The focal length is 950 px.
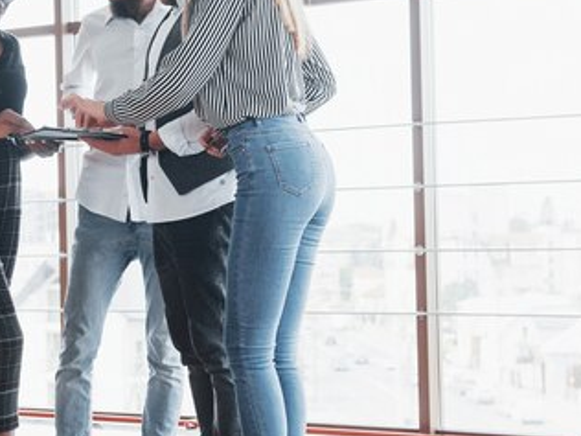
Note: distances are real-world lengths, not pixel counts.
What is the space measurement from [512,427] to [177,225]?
5.56ft

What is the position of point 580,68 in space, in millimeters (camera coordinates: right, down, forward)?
(932, -481, 3129)

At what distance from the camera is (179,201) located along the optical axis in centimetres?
188

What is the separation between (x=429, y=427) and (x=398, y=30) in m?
1.34

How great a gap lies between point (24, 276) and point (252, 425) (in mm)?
2365

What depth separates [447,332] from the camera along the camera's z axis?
10.6 ft

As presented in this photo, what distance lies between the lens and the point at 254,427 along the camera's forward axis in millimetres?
1668

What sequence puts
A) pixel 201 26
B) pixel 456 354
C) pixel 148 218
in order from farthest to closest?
pixel 456 354, pixel 148 218, pixel 201 26

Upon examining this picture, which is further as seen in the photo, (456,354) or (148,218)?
(456,354)

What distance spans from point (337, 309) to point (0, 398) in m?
1.67

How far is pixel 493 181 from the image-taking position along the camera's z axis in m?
3.20

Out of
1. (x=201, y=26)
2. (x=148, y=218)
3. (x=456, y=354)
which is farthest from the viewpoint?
(x=456, y=354)

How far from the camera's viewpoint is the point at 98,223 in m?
2.14

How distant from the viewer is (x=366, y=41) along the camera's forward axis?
335cm

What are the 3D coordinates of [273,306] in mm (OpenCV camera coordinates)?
(-31, 153, 1654)

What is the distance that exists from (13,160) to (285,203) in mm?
678

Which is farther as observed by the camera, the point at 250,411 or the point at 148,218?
the point at 148,218

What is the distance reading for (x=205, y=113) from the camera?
5.59ft

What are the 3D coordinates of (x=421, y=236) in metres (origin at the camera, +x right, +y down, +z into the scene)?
(0.44, 0.06, 3.22)

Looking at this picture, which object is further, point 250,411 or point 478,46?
point 478,46

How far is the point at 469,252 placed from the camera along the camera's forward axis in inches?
127

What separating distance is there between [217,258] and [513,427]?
162 centimetres

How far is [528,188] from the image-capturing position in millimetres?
3185
